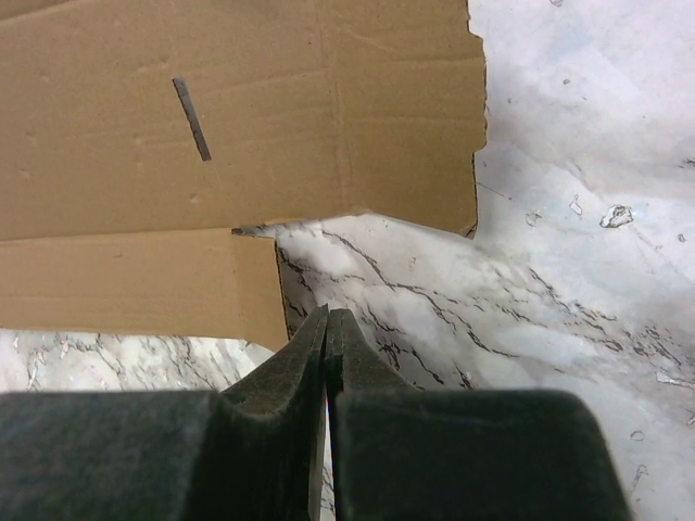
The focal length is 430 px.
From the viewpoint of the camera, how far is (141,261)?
0.193m

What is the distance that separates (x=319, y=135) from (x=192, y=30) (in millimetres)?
55

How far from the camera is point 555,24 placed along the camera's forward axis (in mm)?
140

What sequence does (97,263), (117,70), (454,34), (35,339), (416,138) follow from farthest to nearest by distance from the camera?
(35,339)
(97,263)
(117,70)
(416,138)
(454,34)

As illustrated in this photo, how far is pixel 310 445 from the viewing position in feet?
0.219

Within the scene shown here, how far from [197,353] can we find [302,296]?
0.062m

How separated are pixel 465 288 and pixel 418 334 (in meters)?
0.024

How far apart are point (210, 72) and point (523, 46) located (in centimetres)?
10.9

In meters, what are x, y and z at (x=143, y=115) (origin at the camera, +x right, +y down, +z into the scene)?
(-0.079, -0.056, 0.163)

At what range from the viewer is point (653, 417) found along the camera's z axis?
0.129m

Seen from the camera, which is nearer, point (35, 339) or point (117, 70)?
point (117, 70)

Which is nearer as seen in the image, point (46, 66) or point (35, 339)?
point (46, 66)

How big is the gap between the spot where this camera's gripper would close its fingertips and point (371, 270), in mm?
26

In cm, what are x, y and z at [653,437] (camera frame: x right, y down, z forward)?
(9.3, 5.4, 12.9)

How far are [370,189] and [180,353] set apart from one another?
120mm

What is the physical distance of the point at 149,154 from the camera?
170 mm

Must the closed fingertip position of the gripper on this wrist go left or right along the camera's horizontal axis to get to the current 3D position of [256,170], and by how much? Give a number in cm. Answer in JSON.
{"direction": "left", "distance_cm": 2.9}

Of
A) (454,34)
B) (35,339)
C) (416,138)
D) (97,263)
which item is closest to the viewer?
(454,34)

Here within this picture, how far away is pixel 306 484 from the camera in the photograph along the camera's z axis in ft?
0.217

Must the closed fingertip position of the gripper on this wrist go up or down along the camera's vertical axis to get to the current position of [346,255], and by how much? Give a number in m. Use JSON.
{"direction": "up", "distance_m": 0.021}

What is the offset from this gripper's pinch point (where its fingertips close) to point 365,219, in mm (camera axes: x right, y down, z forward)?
(13, -35, 16)

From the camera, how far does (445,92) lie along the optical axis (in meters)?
0.121

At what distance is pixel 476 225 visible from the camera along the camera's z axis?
0.144 meters

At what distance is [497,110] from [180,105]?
114mm

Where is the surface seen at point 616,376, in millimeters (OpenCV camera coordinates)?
(84, 36, 133)

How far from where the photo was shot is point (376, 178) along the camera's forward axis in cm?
14.9

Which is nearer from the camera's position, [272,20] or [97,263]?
[272,20]
